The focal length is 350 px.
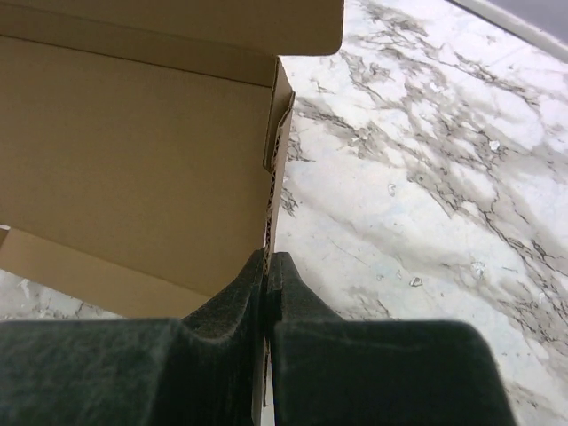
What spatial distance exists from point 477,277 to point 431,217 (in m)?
0.053

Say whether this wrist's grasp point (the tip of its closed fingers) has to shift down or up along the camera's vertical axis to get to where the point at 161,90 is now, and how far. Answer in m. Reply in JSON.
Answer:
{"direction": "up", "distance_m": 0.081}

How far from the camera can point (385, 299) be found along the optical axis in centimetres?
23.5

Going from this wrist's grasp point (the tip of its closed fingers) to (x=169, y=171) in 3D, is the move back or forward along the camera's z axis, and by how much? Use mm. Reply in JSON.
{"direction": "forward", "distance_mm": 40}

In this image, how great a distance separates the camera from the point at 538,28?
0.388 metres

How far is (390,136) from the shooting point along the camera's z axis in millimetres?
313

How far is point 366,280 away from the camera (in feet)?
0.796

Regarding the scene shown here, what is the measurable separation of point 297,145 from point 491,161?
164 mm

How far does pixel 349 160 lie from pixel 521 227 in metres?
0.140

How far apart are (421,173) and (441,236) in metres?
0.060

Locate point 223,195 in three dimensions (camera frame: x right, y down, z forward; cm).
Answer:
(-3.3, -1.0, 18.6)

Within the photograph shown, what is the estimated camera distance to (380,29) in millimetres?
403

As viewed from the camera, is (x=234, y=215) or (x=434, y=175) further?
(x=434, y=175)

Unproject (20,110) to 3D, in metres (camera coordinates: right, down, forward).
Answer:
(-0.155, -0.061, 0.202)

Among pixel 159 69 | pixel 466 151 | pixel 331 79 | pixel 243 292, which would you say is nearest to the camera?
pixel 243 292

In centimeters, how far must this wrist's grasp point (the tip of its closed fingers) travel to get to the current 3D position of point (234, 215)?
4.8

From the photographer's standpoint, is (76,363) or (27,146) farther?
(27,146)

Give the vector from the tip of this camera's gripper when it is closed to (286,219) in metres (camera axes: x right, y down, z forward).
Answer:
(0.007, -0.014, 0.125)

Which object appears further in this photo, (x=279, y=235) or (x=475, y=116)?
(x=475, y=116)

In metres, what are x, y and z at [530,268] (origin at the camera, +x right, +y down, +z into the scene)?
(0.169, 0.037, 0.238)

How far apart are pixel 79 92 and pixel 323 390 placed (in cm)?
21.3

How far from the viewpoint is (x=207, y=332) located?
6.9 centimetres

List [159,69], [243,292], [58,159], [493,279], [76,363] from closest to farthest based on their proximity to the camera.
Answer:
[76,363] → [243,292] → [159,69] → [58,159] → [493,279]

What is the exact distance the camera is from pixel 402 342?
0.108 ft

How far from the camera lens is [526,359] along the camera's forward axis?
0.208m

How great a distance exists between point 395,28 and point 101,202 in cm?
37.1

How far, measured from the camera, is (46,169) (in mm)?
212
